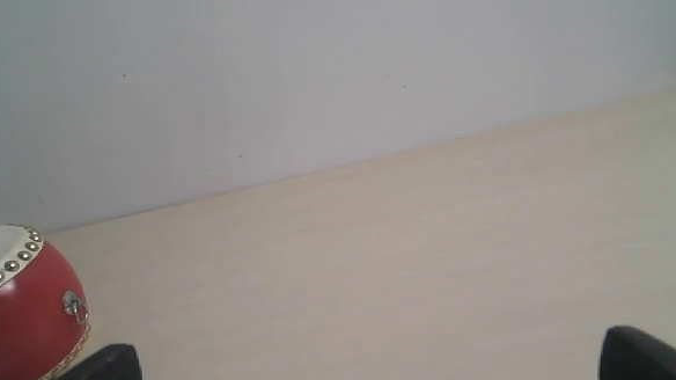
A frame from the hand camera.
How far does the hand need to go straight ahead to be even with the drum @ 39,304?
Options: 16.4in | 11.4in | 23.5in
11.4in
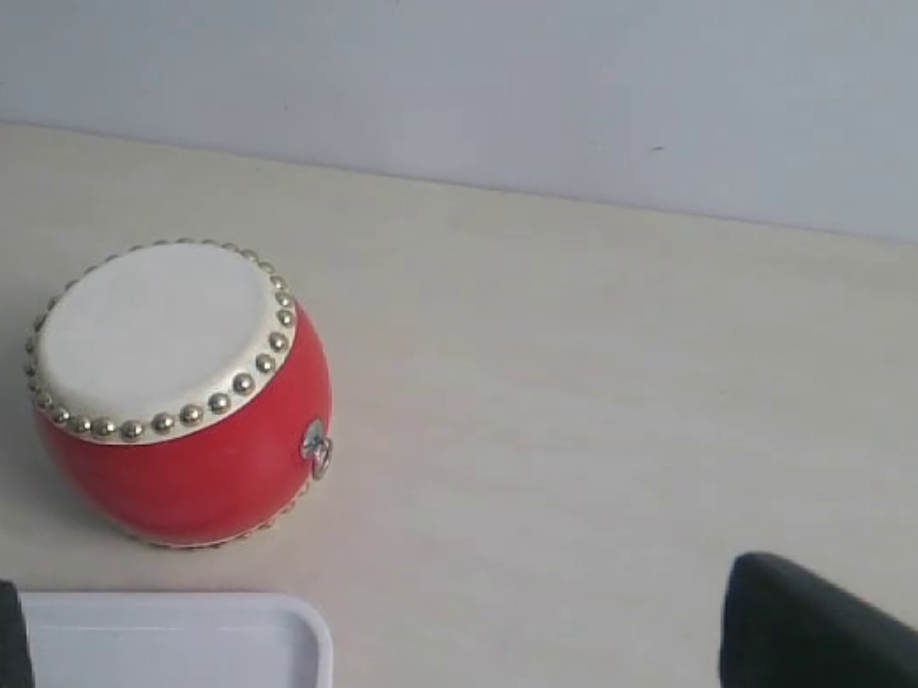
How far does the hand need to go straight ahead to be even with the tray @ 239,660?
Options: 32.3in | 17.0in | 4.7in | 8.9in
8.9in
